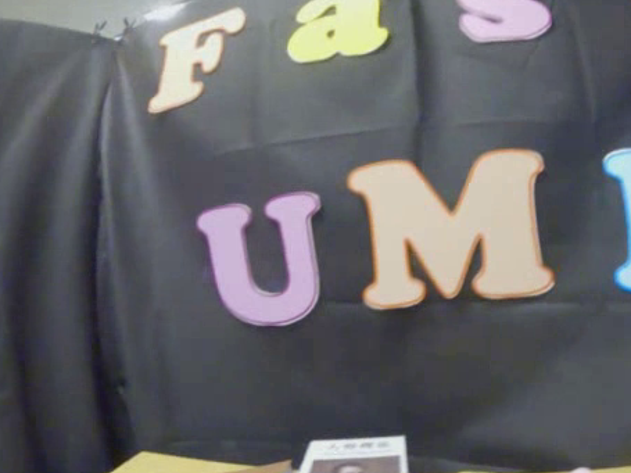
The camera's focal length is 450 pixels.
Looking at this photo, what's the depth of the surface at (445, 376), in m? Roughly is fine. Looks like 0.86m.
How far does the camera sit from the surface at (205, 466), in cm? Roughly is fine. 89cm.
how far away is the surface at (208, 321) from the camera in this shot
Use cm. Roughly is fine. Roughly 110cm from the viewpoint.
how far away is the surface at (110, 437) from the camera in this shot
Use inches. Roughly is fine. Estimated at 42in.
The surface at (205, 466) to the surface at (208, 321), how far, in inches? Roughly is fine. approx 16in
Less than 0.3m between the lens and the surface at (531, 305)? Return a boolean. false
